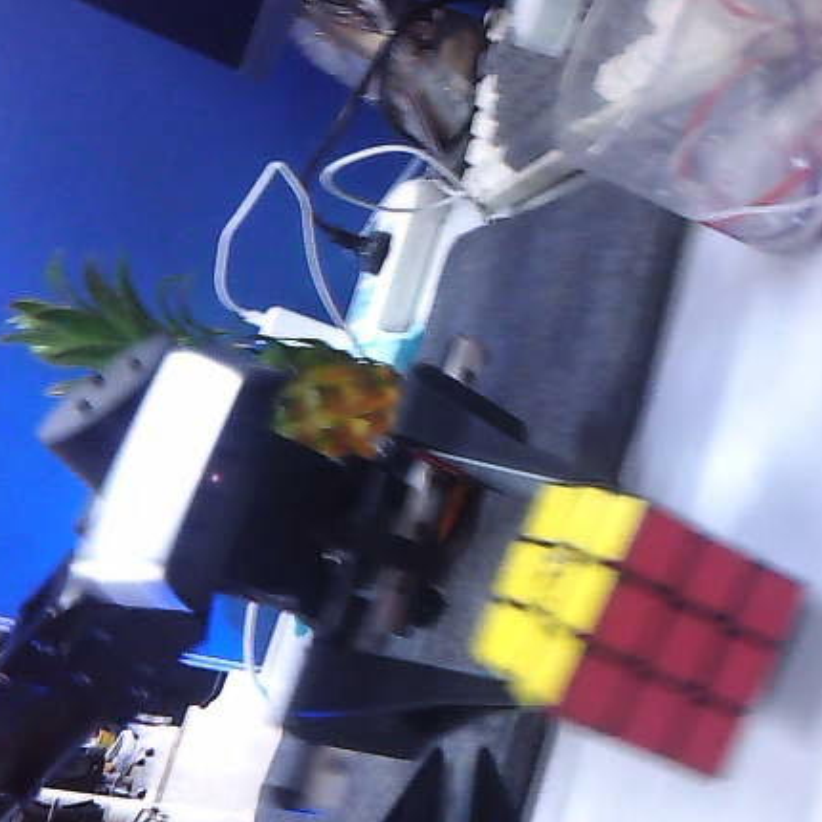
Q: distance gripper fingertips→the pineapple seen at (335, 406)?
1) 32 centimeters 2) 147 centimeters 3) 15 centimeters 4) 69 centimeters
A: 1
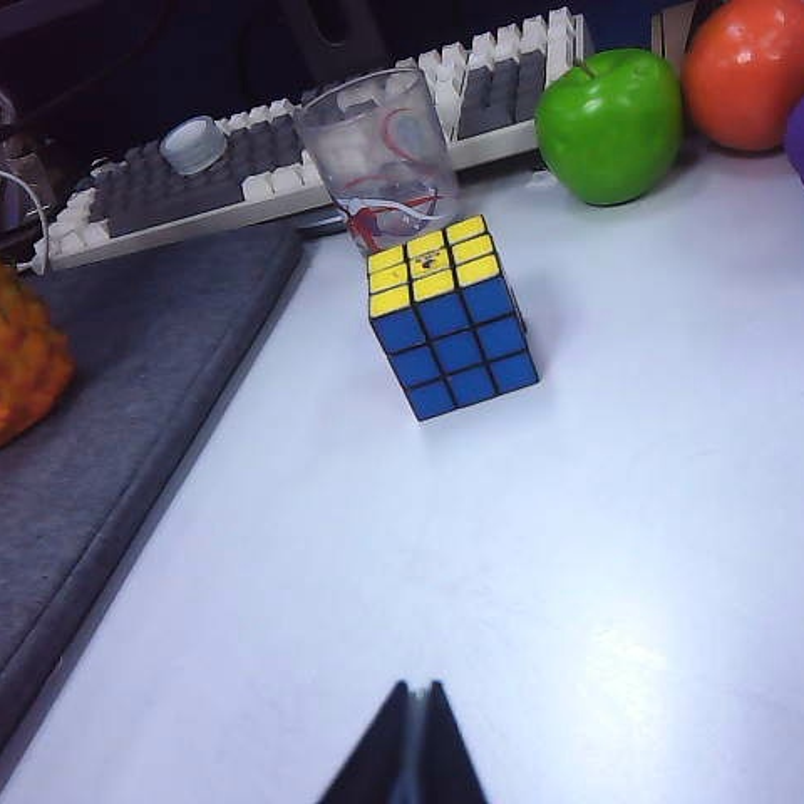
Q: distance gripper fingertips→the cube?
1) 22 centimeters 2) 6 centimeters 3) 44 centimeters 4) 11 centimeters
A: 1
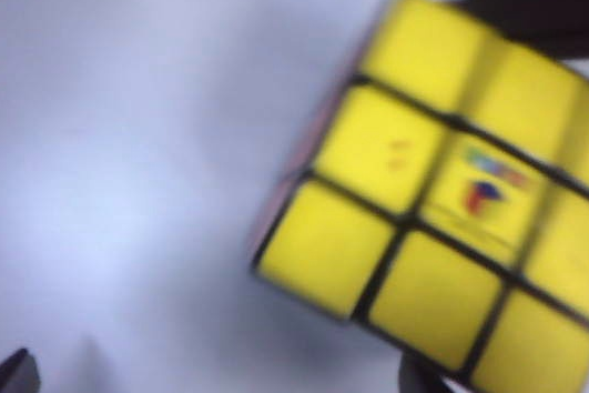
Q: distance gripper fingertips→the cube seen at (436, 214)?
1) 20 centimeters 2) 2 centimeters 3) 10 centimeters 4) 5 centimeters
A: 4
